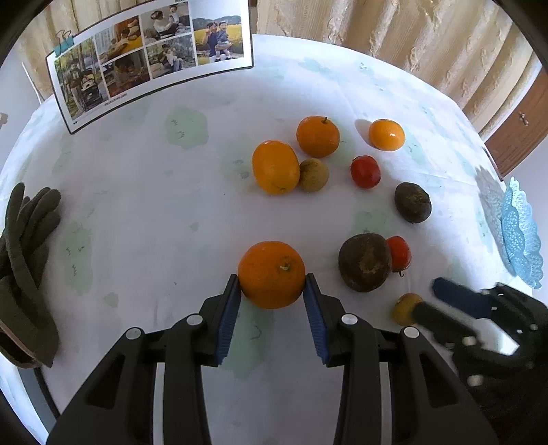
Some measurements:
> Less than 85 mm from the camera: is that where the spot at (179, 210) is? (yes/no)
no
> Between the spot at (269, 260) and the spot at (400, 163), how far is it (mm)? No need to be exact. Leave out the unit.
198
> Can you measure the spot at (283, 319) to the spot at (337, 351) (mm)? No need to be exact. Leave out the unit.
71
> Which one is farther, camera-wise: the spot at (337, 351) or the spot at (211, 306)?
spot at (211, 306)
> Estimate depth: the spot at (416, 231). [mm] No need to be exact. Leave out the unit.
168
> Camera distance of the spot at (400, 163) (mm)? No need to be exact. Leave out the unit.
201
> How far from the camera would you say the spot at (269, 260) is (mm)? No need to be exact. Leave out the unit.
106
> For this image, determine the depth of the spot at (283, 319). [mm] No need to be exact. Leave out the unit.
130
